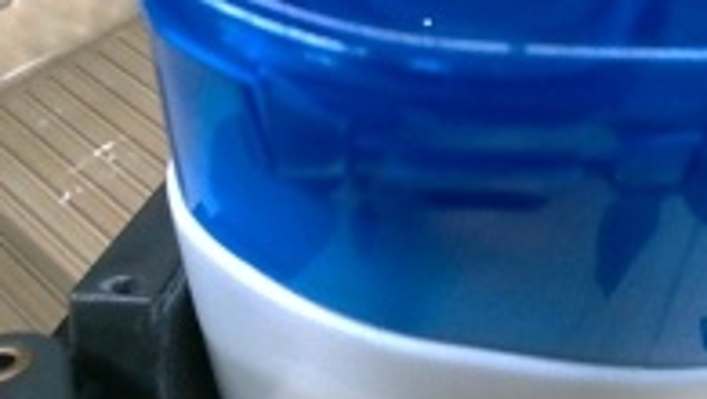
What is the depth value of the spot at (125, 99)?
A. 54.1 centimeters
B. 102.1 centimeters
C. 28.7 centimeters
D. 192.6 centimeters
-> C
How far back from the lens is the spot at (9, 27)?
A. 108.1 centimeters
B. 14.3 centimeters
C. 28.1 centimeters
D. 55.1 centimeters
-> C
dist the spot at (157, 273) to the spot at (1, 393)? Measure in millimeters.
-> 16 millimeters.
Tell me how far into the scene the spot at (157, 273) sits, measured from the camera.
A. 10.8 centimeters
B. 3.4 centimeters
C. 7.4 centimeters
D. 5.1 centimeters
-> C
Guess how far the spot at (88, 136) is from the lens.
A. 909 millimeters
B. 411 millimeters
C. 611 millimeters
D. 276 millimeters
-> D
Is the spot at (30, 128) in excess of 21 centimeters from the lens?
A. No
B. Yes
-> B
